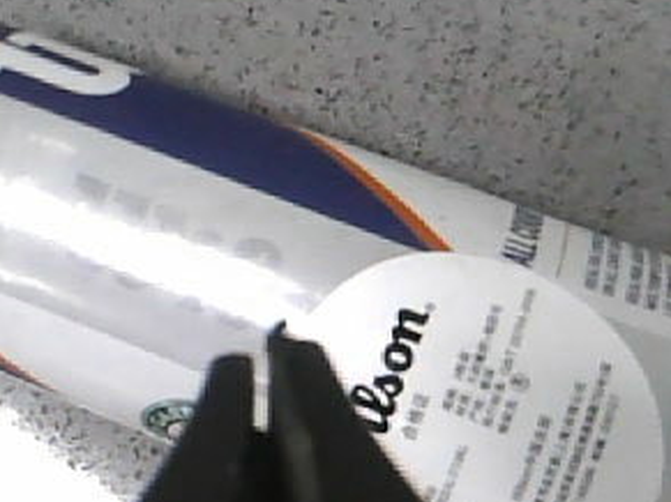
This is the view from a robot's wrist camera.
How far is the spot at (243, 489) from the spot at (402, 70)? Report lengths in meters. -> Around 0.221 m, point to point.
Give me the depth of the spot at (40, 203). Report lengths in meters. -> I'd estimate 0.221 m.
Need depth of the spot at (107, 67) from the camera. Report lengths in meters. -> Roughly 0.249 m.
Report the depth value at the spot at (192, 480). Report lengths in meters. -> I'd estimate 0.089 m.
